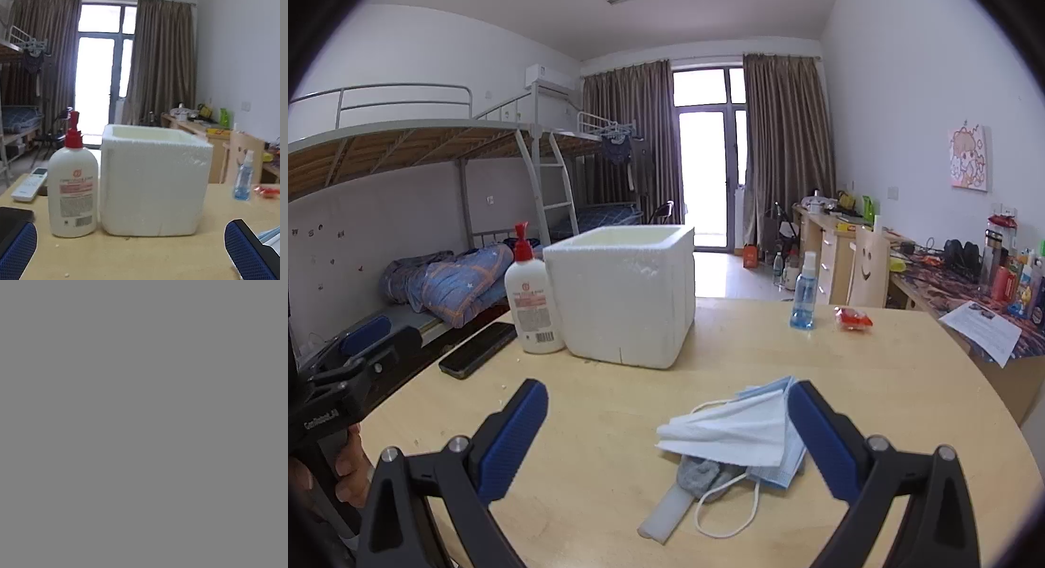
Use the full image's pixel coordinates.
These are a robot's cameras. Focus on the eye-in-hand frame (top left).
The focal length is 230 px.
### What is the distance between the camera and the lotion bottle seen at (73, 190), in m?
About 0.322 m.

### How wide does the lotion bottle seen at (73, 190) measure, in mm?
About 75 mm.

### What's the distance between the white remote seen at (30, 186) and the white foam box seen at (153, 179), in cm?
About 28.9 cm.

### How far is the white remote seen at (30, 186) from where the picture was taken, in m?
About 0.471 m.

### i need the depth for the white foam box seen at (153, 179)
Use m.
About 0.339 m.

